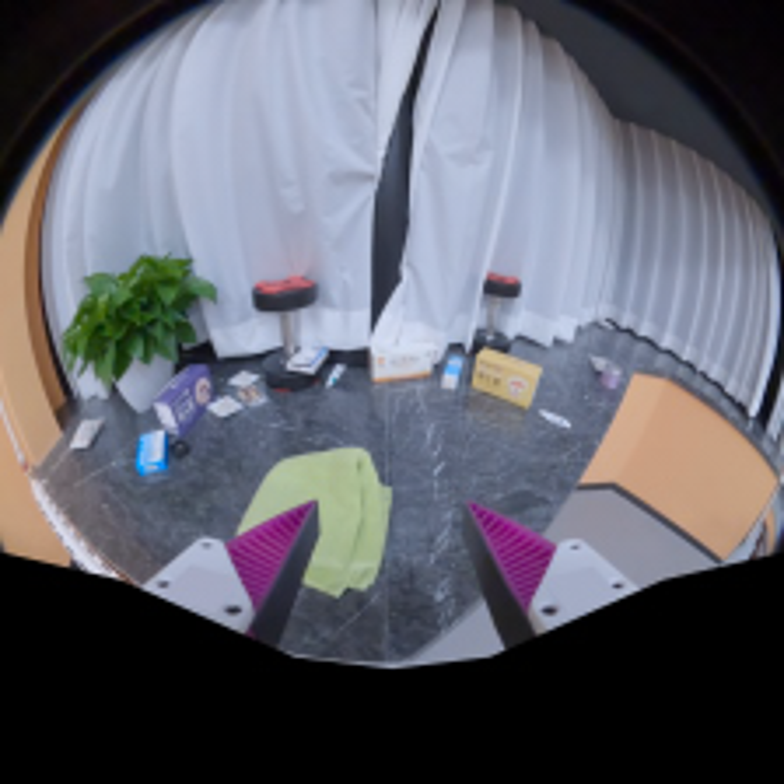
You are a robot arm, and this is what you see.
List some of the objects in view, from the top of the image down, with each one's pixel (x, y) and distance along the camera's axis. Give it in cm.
1. red and black stool: [495, 288], 86.4 cm
2. red and black stool: [285, 295], 63.6 cm
3. white and orange box: [386, 362], 79.9 cm
4. blue packet: [453, 372], 80.4 cm
5. yellow box: [502, 376], 75.2 cm
6. purple box: [187, 393], 59.2 cm
7. blue packet: [152, 449], 48.9 cm
8. green towel: [355, 509], 41.5 cm

